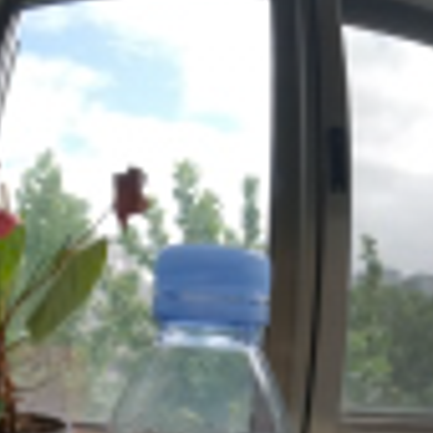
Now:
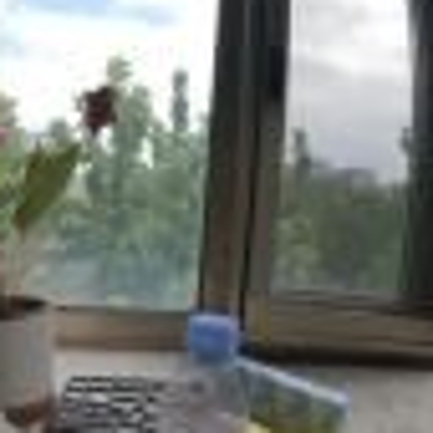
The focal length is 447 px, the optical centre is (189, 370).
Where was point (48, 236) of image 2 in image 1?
[89, 346]
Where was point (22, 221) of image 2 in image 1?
[38, 327]
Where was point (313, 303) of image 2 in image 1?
[386, 427]
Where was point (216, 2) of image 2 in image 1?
[269, 82]
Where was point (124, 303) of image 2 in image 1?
[172, 425]
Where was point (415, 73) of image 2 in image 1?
out of view
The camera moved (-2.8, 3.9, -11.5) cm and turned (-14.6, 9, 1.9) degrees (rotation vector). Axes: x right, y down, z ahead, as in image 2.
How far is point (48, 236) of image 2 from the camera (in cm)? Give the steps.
In image 1: (89, 346)
Lens distortion: too large to triangulate
Estimated depth ≈ 88.6 cm
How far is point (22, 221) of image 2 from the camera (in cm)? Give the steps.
In image 1: (38, 327)
Lens distortion: too large to triangulate
Estimated depth ≈ 56.1 cm
